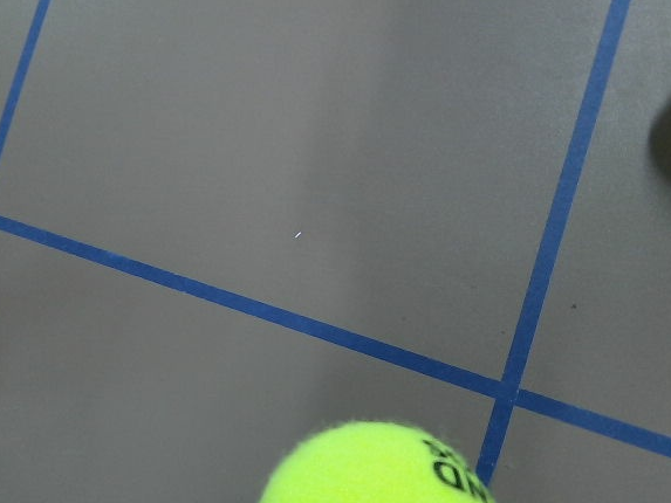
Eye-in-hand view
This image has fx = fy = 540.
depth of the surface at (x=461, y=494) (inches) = 4.7
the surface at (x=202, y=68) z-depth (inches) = 14.6
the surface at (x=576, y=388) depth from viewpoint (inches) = 11.7
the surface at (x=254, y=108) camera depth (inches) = 14.1
